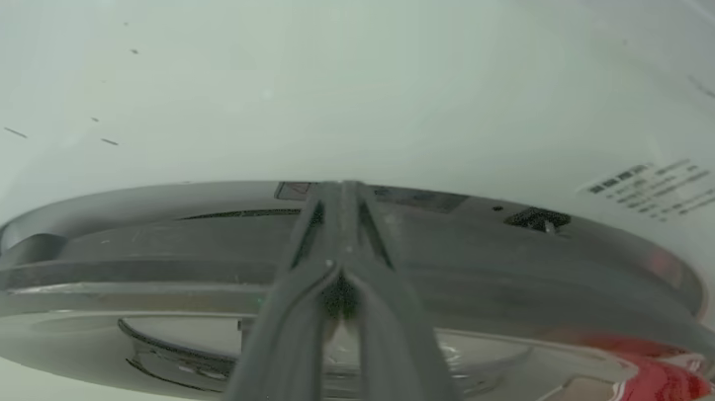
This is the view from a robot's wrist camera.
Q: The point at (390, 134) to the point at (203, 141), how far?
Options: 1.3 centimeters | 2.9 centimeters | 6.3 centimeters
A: 6.3 centimeters
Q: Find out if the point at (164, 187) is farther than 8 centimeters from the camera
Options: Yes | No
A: Yes
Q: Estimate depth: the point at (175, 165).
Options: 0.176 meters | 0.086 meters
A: 0.176 meters
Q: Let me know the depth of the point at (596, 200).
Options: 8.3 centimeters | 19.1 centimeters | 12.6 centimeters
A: 19.1 centimeters
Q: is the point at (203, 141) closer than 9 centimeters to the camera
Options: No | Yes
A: No
